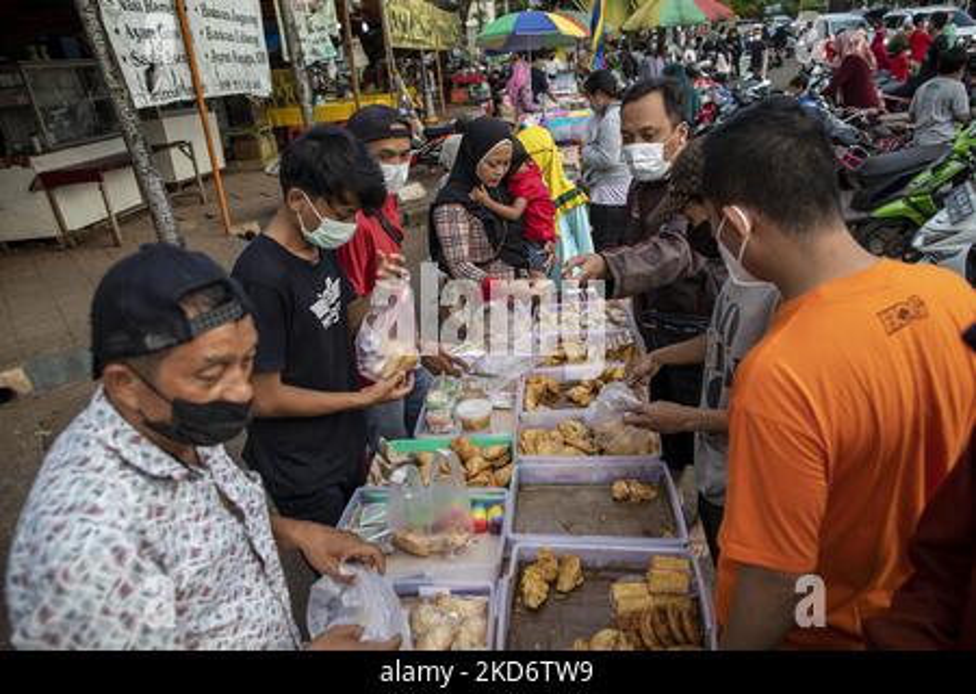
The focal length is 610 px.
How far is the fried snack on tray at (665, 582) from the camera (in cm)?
187.0
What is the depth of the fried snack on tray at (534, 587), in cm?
191.6
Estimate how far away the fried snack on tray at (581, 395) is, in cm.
296.9
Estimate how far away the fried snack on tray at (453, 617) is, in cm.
184.4
